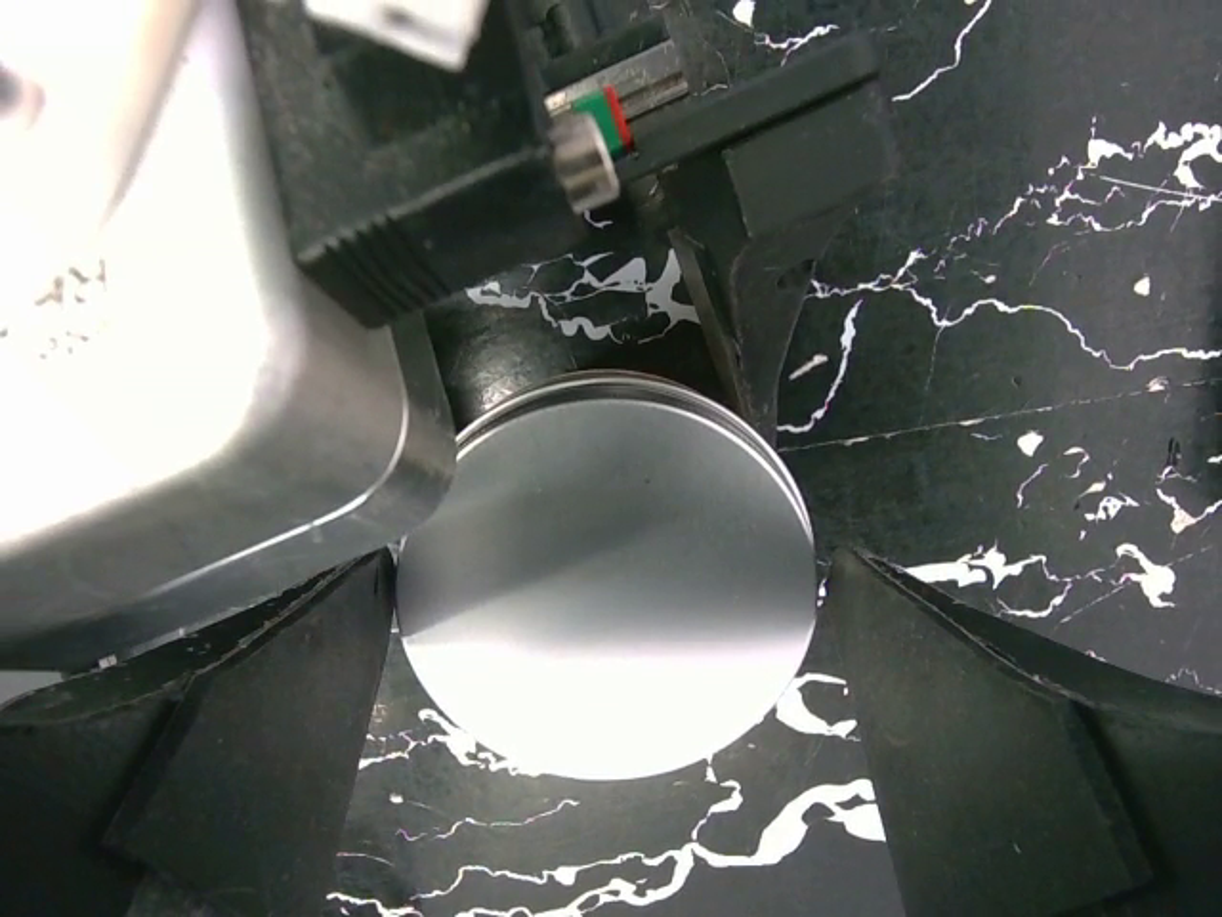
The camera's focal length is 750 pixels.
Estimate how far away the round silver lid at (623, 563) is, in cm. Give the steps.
True span ≈ 8.4 cm
Edges: (517, 765), (708, 402)
Span in the image = √((708 − 517)² + (765 − 402)²) = 410 px
Depth = focal length × true span ÷ span in the image = 750 × 8.4 ÷ 410 = 15.4 cm
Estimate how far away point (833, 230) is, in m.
0.12
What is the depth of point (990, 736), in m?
0.09
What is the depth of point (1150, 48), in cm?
18.4
